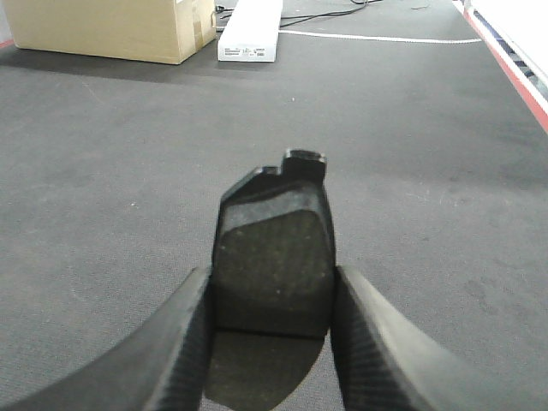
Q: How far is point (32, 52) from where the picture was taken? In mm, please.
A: 1093
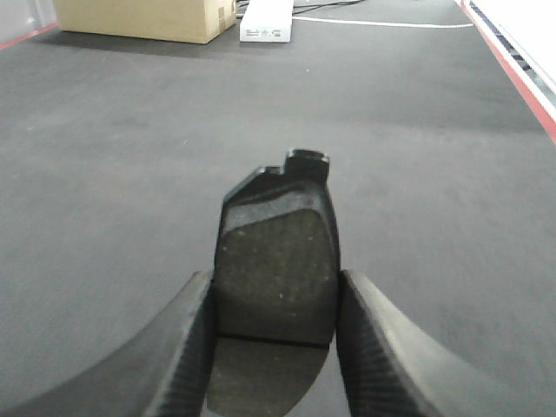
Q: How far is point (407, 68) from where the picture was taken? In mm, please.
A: 1020
